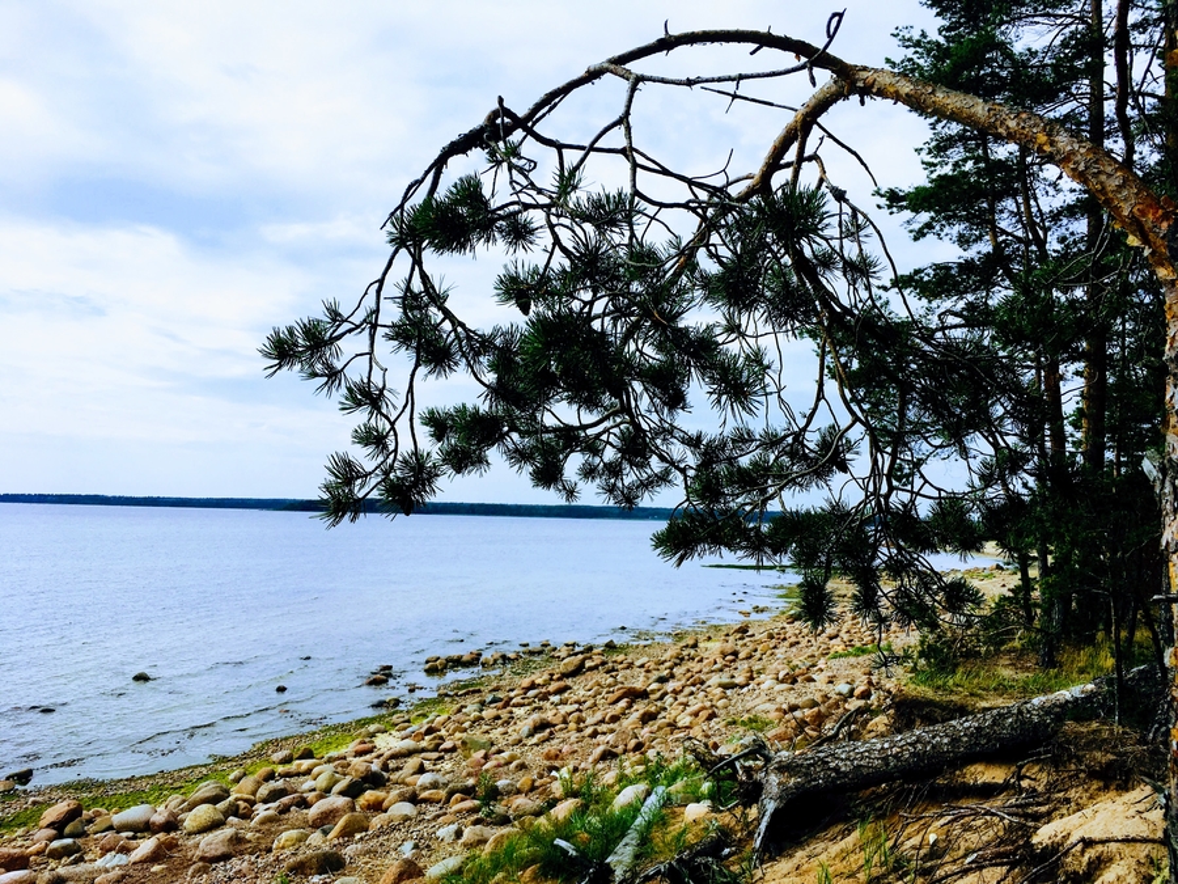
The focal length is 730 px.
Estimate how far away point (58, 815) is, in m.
6.406
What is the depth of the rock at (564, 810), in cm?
500.2
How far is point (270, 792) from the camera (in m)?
6.469
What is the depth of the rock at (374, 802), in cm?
596.5
